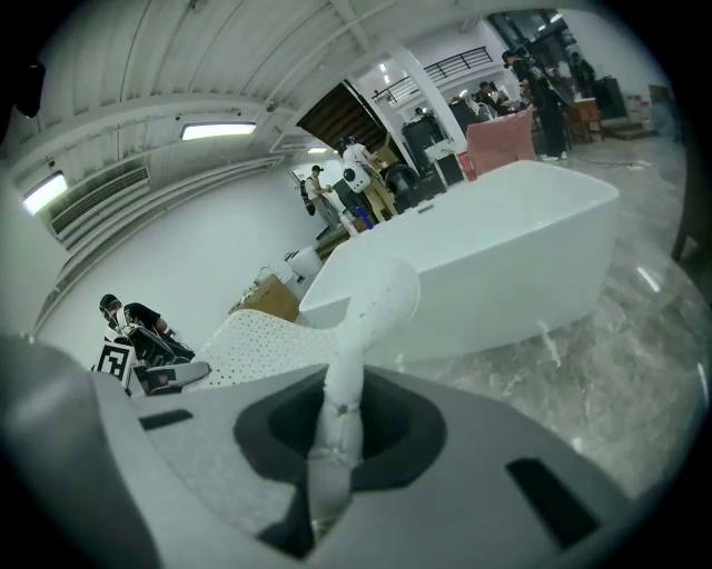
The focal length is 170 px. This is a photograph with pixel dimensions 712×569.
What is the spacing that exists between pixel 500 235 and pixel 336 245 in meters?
3.32

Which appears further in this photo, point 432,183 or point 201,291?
point 432,183

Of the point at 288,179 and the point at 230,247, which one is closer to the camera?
the point at 230,247

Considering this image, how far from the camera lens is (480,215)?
498 mm

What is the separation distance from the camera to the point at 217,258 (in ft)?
7.29

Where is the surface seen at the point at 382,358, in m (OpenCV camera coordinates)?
(0.191, 0.432, 0.914)

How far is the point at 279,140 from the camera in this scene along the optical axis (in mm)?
2605

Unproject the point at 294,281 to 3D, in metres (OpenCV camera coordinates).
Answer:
(-0.870, -0.035, 2.592)

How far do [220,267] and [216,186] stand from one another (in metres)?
1.54

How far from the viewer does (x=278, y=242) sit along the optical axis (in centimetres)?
324.4

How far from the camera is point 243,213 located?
8.978ft

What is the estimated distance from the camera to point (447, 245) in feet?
1.62

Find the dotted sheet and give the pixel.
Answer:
[267,340]

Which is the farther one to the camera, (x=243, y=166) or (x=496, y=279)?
(x=243, y=166)

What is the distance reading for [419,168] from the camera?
8.552 feet

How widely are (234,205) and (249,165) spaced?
887 millimetres

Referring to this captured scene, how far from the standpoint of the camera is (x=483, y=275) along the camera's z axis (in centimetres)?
43.0

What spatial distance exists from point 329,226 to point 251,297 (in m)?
3.31
